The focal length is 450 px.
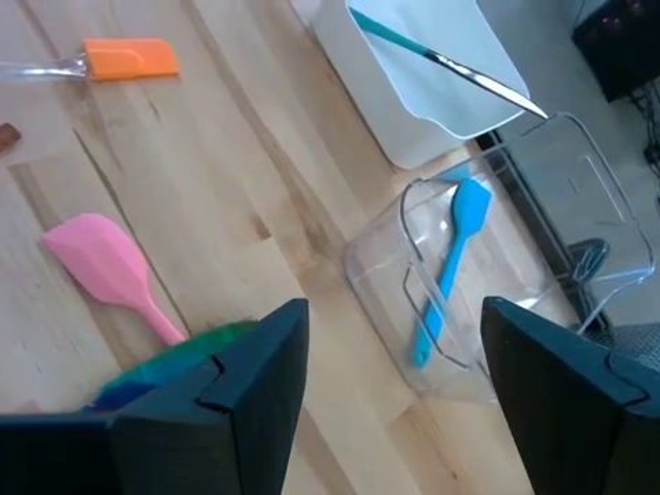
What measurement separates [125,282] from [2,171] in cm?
9.9

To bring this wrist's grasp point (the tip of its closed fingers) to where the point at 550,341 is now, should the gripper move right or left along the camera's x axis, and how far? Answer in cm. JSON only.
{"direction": "right", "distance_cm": 2.2}

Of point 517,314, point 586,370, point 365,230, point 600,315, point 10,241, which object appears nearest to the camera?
point 586,370

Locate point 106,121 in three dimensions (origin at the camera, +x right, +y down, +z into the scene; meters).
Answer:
(-0.156, -0.088, 0.324)

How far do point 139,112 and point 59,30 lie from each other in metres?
0.076

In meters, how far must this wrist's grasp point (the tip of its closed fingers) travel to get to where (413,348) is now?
0.280

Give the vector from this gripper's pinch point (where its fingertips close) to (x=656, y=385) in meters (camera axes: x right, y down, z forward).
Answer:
(0.030, 0.003, -0.045)

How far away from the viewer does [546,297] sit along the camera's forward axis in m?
0.464

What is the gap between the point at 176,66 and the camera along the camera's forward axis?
1.172ft

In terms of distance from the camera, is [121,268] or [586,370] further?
[121,268]

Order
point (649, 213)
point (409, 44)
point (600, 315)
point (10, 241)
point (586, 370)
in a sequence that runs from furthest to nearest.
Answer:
point (649, 213), point (600, 315), point (409, 44), point (10, 241), point (586, 370)

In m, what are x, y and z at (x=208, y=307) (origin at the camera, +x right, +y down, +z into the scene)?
(-0.083, 0.041, 0.315)

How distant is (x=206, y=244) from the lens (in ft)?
1.078

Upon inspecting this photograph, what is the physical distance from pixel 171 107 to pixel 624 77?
269.6 centimetres

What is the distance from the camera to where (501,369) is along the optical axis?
9.5 centimetres

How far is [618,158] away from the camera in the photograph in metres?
2.235

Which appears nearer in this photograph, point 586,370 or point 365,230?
point 586,370

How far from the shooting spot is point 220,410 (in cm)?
5.9

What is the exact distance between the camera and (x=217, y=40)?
38.3 centimetres

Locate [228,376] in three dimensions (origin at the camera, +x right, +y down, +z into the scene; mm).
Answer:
(-15, 19, 69)

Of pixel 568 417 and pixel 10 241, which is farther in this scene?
pixel 10 241

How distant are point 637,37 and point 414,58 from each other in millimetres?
2425

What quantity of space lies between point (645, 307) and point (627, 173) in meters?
0.730

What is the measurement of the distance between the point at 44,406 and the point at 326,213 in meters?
0.228

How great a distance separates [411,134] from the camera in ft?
1.254

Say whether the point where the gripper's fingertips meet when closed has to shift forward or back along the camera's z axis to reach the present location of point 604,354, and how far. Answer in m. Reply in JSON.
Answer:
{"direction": "back", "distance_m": 0.035}

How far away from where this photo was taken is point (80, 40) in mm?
333
